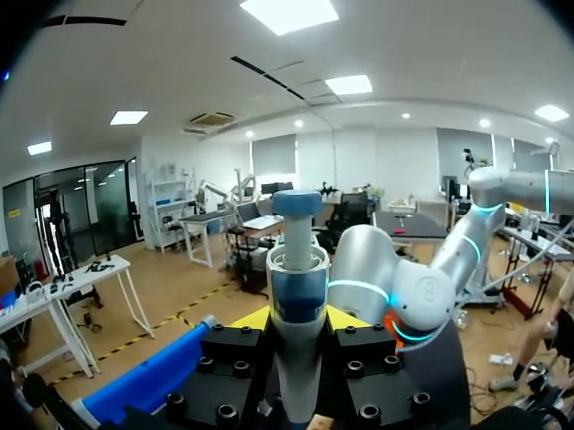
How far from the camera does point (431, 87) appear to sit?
2.147 m

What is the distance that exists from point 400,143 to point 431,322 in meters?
5.186

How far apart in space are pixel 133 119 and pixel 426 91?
474.8 centimetres

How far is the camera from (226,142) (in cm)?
584.3

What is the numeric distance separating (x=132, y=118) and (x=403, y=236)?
4.124 m

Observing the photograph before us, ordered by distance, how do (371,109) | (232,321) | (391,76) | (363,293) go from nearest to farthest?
(363,293) < (232,321) < (391,76) < (371,109)

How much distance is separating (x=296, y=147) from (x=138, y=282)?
4919mm

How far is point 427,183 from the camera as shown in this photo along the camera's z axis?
420.8 cm

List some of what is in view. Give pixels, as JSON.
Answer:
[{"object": "white-and-blue pipette", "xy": [297, 277]}]

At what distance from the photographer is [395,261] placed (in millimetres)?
291

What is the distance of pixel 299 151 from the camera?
5.606 metres

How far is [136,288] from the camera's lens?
2327mm

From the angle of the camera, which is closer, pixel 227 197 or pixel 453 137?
pixel 227 197

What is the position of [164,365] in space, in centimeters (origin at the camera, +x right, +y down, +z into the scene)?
(-17.7, 20.7, 20.4)

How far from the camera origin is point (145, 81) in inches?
67.84

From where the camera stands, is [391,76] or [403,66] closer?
[403,66]

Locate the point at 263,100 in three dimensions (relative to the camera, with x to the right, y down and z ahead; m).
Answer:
(-0.419, -1.944, 3.197)

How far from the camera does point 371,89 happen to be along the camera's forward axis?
258.1 centimetres
